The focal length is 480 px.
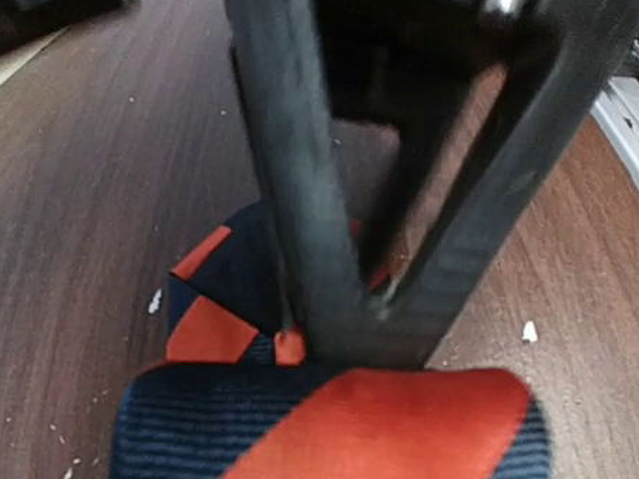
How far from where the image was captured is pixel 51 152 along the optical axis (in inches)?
8.41

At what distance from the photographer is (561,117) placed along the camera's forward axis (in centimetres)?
6.4

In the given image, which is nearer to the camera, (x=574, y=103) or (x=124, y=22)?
(x=574, y=103)

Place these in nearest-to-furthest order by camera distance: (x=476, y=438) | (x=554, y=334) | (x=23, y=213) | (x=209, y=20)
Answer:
(x=476, y=438)
(x=554, y=334)
(x=23, y=213)
(x=209, y=20)

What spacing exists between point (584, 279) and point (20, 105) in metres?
0.312

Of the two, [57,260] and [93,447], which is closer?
[93,447]

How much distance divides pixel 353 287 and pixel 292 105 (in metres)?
0.028

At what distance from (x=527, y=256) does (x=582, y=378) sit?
4.5 centimetres

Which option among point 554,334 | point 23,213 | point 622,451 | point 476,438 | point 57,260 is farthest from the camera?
point 23,213

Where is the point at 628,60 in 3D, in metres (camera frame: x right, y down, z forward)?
(0.161, -0.099, 0.206)

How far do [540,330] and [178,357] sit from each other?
106mm

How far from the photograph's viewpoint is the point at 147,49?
27.3cm

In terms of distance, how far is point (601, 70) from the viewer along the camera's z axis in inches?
2.44

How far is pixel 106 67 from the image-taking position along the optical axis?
0.265m

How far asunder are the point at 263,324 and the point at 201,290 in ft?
0.079

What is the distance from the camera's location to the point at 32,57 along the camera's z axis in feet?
0.997

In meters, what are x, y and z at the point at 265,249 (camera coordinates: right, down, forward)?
(-0.017, 0.003, 0.149)

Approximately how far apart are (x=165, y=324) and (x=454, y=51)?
0.377ft

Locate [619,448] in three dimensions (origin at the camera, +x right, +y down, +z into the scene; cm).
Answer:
(8.2, 5.4, 10.3)

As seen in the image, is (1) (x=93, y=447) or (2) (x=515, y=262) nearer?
(1) (x=93, y=447)

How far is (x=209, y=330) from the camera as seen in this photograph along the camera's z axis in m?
0.133

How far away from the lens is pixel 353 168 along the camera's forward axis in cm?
18.0

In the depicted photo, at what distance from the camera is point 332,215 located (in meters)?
0.068
